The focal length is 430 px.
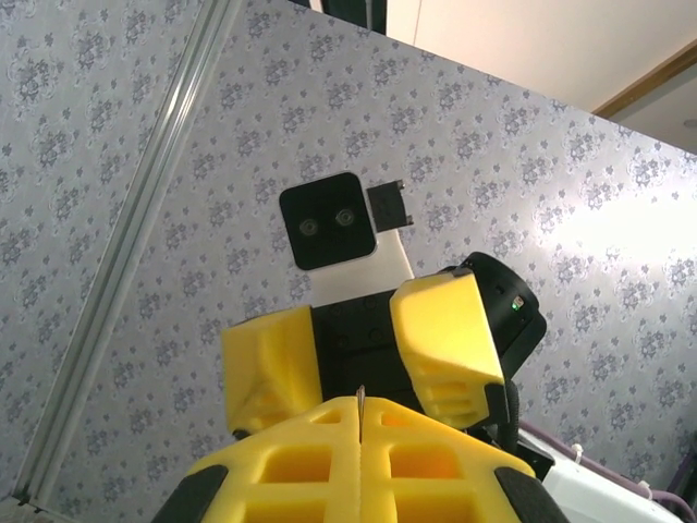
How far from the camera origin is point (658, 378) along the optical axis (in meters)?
0.70

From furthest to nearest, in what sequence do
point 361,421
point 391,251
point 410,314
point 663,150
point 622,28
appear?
point 622,28 > point 663,150 > point 391,251 > point 410,314 > point 361,421

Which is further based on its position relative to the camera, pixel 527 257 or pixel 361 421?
pixel 527 257

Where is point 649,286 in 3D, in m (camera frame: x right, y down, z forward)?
(0.491, 0.040, 0.702)

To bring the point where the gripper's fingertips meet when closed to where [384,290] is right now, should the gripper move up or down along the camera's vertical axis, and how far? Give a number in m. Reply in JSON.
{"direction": "up", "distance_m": 0.022}

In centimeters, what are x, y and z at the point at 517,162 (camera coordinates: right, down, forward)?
(27.2, -16.5, 70.7)

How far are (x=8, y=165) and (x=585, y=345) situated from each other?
847mm

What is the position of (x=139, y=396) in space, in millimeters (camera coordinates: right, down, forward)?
(-374, 234, 741)

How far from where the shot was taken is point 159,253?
2.419ft

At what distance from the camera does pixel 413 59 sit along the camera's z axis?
711mm

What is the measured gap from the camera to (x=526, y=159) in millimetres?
706

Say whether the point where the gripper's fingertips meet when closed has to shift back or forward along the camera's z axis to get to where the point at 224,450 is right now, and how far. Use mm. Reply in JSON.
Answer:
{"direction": "back", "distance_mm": 25}

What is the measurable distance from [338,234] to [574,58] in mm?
2326

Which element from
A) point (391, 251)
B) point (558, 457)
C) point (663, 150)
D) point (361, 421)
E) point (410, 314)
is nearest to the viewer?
point (361, 421)

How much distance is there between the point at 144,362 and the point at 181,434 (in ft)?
0.46

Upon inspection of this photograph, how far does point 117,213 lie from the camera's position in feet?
2.29

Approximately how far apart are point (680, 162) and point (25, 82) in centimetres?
92.4

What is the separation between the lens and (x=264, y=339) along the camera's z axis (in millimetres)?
123

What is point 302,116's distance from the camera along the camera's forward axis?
724mm

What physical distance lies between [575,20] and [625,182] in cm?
148.5

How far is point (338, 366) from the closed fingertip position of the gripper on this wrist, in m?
0.10

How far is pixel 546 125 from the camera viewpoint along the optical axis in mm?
703

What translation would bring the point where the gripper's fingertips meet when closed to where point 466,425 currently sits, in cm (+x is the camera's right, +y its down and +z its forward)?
(3.7, 2.0, 5.1)

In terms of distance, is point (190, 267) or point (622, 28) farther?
point (622, 28)

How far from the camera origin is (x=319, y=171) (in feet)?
2.38

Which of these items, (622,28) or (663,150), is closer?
(663,150)

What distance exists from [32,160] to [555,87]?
2.47 meters
